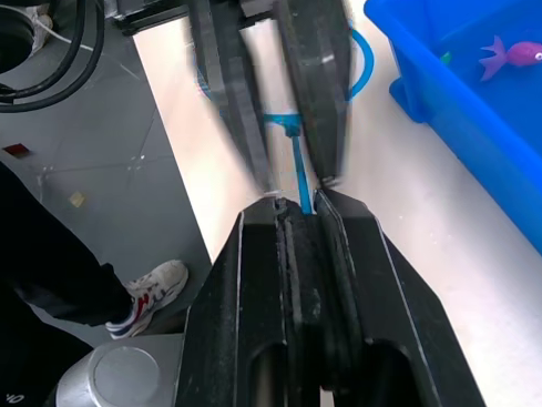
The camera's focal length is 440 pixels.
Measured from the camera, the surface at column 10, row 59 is 233 millimetres away.
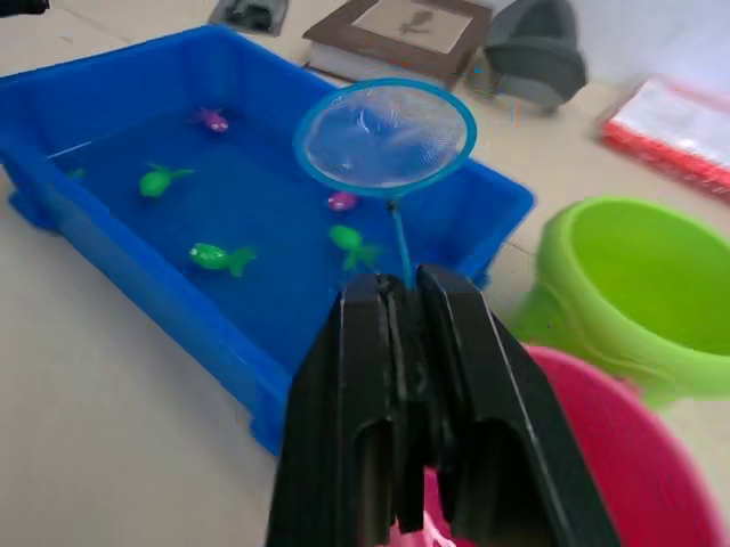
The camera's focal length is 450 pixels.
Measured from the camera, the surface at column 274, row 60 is 335 millimetres away.
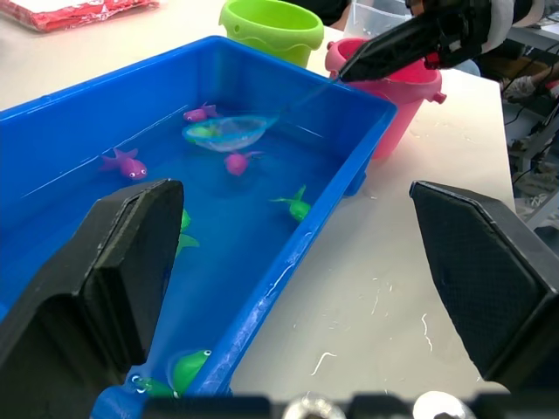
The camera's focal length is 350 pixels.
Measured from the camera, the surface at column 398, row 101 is 272 millimetres away.
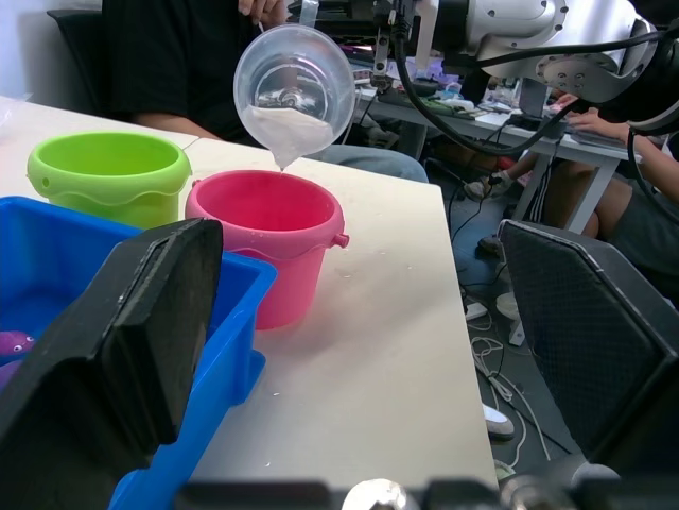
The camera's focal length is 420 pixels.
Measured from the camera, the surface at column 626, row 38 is 272 millimetres away.
